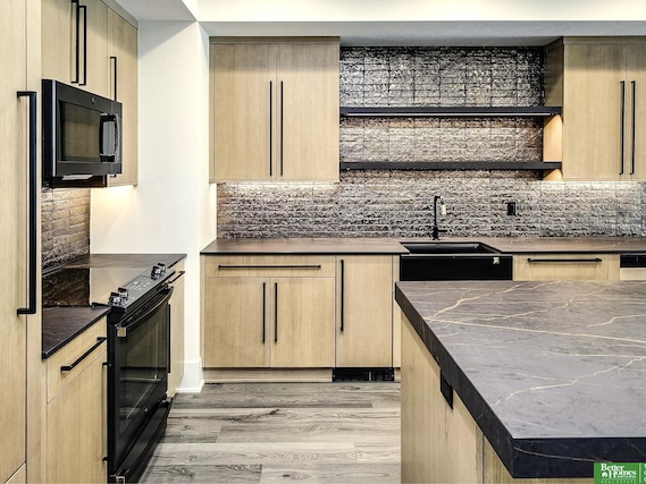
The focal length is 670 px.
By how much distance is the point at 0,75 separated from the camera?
156 cm

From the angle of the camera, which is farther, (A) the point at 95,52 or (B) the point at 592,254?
(B) the point at 592,254

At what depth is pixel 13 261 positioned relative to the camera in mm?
1642

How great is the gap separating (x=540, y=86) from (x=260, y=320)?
260cm

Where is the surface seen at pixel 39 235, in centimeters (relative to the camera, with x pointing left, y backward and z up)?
(76, -178, 2)

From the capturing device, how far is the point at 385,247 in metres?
4.33

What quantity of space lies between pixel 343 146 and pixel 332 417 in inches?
79.7

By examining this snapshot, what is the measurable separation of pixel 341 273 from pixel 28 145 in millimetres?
2639

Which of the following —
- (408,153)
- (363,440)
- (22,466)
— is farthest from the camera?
(408,153)

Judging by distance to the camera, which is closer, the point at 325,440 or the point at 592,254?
the point at 325,440

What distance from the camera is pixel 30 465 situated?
1.76 meters

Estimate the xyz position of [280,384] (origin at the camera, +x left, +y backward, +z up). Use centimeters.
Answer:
(26, -422, -90)

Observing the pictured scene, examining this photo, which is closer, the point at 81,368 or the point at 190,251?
the point at 81,368

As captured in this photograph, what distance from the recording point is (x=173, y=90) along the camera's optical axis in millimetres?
3994

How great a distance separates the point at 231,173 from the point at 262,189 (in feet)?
1.43

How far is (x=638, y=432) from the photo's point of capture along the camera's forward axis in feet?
3.51

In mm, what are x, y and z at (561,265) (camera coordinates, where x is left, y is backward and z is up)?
(-1483, -4204, -148)

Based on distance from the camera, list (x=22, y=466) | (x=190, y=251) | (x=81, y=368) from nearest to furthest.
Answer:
(x=22, y=466) → (x=81, y=368) → (x=190, y=251)

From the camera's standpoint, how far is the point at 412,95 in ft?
15.7

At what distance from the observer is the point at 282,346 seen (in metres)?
4.18

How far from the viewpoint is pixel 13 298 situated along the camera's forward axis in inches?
64.7

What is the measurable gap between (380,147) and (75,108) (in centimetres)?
273

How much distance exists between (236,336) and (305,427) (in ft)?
2.94
